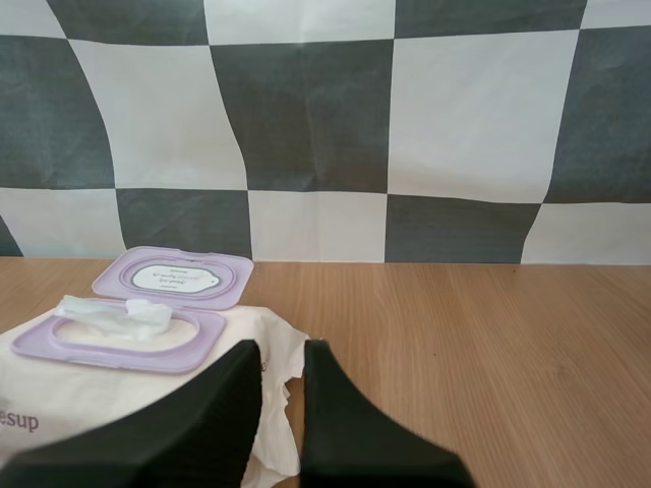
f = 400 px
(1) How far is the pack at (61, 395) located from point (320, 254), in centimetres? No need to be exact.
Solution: 30
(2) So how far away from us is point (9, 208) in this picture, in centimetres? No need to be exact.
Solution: 47
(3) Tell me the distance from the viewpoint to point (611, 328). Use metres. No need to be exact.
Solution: 0.36
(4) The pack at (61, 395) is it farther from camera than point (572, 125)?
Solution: No
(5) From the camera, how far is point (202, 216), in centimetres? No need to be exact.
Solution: 46
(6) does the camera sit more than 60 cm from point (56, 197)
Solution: No
